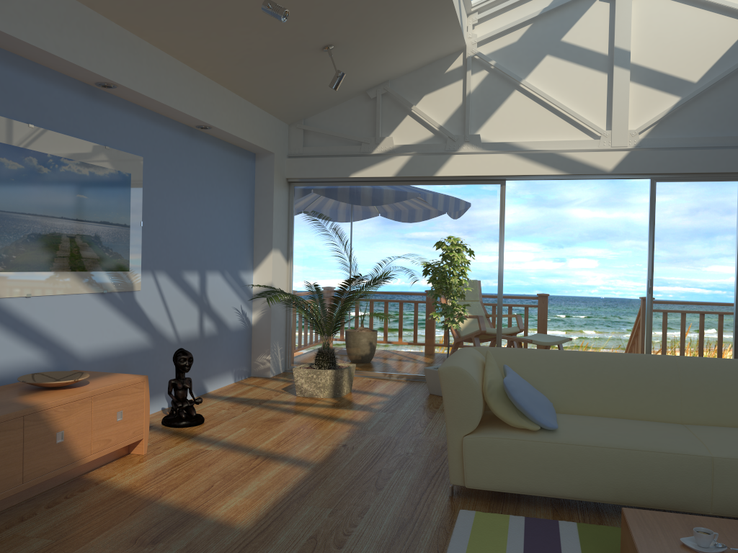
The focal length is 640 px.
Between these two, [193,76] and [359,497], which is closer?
[359,497]

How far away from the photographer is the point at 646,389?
3450 millimetres

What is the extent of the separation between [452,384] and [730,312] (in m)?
3.72

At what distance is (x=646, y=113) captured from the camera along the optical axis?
5762mm

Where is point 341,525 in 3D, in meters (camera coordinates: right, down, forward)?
(-0.12, 1.07, 2.76)

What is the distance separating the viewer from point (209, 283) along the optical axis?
5.46 m

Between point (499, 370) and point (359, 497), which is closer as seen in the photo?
point (359, 497)

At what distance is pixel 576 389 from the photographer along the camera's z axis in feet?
11.6

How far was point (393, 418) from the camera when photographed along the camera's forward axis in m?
4.71

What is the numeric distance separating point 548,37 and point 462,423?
430 centimetres

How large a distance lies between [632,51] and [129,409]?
5154 mm

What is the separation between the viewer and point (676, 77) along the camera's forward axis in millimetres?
5700

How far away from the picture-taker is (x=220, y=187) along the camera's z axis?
5614mm

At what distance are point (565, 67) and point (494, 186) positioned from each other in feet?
4.12

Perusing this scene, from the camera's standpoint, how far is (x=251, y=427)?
4.36m

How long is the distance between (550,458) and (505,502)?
335mm

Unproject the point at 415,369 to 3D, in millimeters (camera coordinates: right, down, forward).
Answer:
(461, 919, 6343)

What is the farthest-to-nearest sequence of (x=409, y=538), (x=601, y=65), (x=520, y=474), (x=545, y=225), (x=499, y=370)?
(x=545, y=225) > (x=601, y=65) > (x=499, y=370) > (x=520, y=474) > (x=409, y=538)

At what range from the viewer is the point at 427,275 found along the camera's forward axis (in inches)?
227

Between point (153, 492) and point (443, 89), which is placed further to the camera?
point (443, 89)

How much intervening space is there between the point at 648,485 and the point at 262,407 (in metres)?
2.96

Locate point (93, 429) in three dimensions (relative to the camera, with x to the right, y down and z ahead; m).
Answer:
(-1.40, 0.78, 3.25)

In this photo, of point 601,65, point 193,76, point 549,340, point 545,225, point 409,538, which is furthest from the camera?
point 545,225
